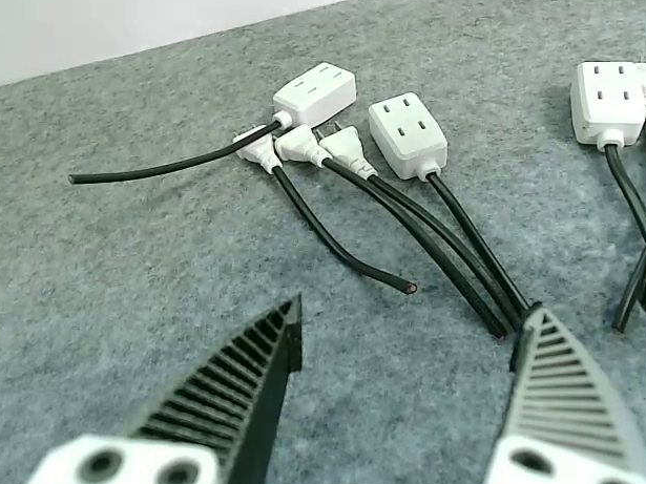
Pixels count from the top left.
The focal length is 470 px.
Depth of the surface at (x=101, y=202) minus depth of the surface at (x=309, y=304)? Use a full sentence. Answer: The depth of the surface at (x=101, y=202) exceeds that of the surface at (x=309, y=304) by 71mm.
If I'm looking through this camera, how far away is the surface at (x=358, y=138)? Use a full sentence. Answer: Relative to the camera, the surface at (x=358, y=138) sits at a depth of 284mm.
What is the distance between the camera and the surface at (x=415, y=181)? Use a full sentence. Answer: Seen from the camera, the surface at (x=415, y=181) lies at a depth of 254mm.
Taking depth into account, what's the distance between the surface at (x=68, y=95) and the surface at (x=309, y=304)? Use a full sentence. Answer: The real-world distance between the surface at (x=68, y=95) and the surface at (x=309, y=304) is approximately 290mm.
From the camera, how far is the surface at (x=557, y=215)? Use a full sentence. Answer: The range from the camera to the surface at (x=557, y=215) is 223mm.
Find the distance between the surface at (x=596, y=14) and the camera. Use a full sentence. Answer: The camera sees the surface at (x=596, y=14) at a depth of 321mm.
From the camera, how far is the surface at (x=68, y=95)? Use a full sentence. Answer: The camera sees the surface at (x=68, y=95) at a depth of 376mm.
Estimate, in the real 3D scene, the distance from the surface at (x=358, y=138) to the surface at (x=557, y=215). Use a full sentence. Answer: The straight-line distance between the surface at (x=358, y=138) and the surface at (x=557, y=215) is 118mm.
